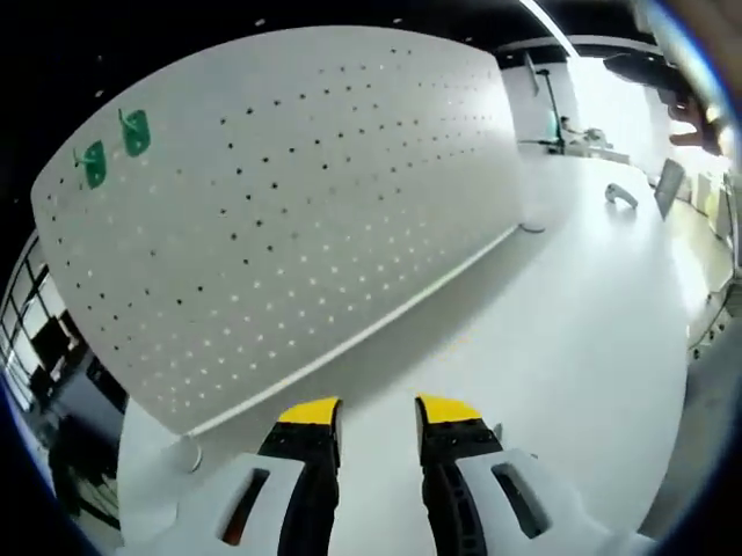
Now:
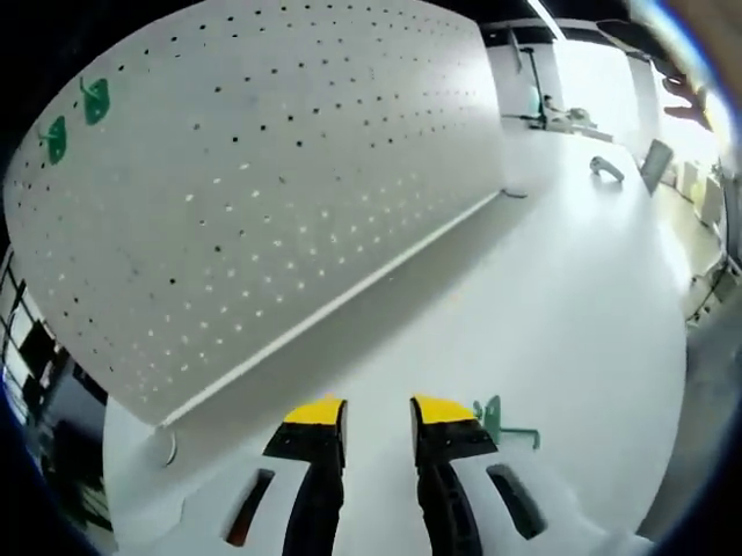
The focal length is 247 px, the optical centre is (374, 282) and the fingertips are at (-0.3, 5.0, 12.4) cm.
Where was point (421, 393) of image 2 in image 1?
[426, 393]
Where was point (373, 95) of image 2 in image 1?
[394, 120]
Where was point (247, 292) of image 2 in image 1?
[271, 305]
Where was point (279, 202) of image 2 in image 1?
[305, 220]
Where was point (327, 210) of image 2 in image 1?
[350, 231]
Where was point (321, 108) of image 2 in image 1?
[345, 132]
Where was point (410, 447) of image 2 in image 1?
[416, 447]
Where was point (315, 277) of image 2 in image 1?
[338, 293]
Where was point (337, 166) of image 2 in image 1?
[360, 188]
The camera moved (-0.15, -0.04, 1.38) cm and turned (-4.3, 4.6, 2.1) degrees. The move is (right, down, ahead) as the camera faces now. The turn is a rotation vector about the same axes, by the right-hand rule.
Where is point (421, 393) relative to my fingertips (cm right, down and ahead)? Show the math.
Match in image 1: (426, 393)
Lens distortion: too large to triangulate
Depth ≈ 17.3 cm
Right of the camera ≈ 3.6 cm
Down from the camera ≈ 8.5 cm
Offset = (right, down, depth) - fingertips = (3.6, 8.5, 17.3) - (-0.3, 5.0, 12.4) = (3.9, 3.5, 4.9) cm
Would closing now pinch that exact spot? no
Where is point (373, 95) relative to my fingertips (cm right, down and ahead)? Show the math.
Match in image 1: (394, 120)
Lens distortion: too large to triangulate
Depth ≈ 20.3 cm
Right of the camera ≈ -0.1 cm
Down from the camera ≈ -19.5 cm
Offset = (right, down, depth) - fingertips = (-0.1, -19.5, 20.3) - (-0.3, 5.0, 12.4) = (0.2, -24.5, 7.9) cm
Would closing now pinch that exact spot? no
